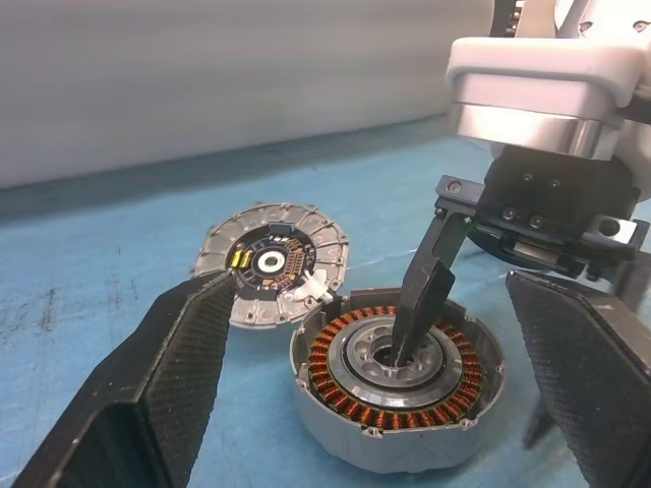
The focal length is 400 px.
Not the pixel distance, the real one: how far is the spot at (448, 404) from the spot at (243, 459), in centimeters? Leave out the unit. 9.2
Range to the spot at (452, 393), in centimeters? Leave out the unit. 16.8
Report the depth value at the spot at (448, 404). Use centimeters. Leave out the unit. 16.3
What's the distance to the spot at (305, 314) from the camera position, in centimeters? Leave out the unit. 21.8
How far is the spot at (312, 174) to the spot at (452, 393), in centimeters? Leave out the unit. 40.8
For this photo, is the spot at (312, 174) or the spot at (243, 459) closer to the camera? spot at (243, 459)
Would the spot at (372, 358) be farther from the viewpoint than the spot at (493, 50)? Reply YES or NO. YES
